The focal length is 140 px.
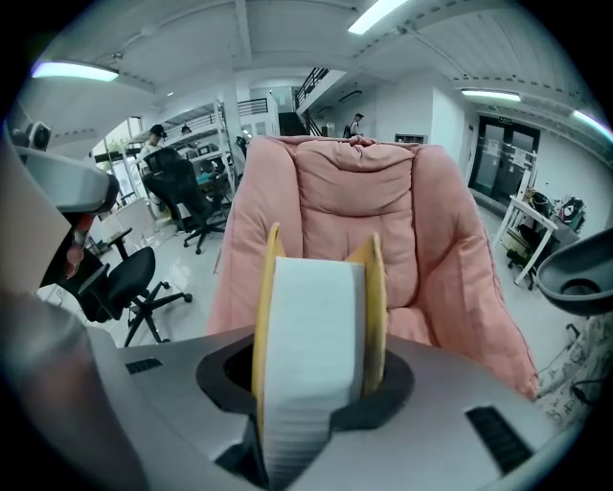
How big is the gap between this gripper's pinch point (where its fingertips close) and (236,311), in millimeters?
157

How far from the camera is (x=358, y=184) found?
0.365 metres

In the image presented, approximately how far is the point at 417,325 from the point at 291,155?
584mm

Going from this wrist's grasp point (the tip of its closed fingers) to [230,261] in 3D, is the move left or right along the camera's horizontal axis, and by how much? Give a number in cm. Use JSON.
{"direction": "left", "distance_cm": 13.3}

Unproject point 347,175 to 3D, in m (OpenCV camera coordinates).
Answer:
(0.113, -0.203, 0.361)

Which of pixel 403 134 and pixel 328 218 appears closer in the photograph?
pixel 328 218

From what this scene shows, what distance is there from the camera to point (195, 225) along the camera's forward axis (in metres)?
1.248

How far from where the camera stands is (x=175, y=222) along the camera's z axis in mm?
1138

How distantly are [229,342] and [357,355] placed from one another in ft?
0.236

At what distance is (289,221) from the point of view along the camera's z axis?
0.338 m

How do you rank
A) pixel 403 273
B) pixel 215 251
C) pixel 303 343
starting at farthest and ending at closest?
pixel 215 251 > pixel 403 273 > pixel 303 343

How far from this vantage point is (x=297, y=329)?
7.0 cm

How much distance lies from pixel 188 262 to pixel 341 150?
1657mm

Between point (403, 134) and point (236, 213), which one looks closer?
point (236, 213)

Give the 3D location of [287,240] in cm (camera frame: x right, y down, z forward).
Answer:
(-4.3, -2.3, 33.5)

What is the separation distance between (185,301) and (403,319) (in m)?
1.350

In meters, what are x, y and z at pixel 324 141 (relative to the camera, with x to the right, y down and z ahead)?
(0.054, -0.320, 0.363)

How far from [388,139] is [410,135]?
2.198 feet

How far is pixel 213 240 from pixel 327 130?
464.1 cm

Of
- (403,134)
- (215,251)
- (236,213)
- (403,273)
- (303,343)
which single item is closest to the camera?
(303,343)

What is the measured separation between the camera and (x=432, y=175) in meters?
0.308

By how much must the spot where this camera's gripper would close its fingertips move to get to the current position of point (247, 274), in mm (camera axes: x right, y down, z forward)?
(-99, -8, 144)

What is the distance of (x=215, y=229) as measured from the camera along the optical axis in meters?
1.563

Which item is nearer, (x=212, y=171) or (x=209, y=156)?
(x=209, y=156)

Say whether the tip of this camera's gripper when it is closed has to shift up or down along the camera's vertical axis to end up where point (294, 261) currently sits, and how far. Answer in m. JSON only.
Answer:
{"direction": "up", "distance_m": 0.047}

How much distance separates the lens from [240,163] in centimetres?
223.4

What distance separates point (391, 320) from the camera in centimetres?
34.2
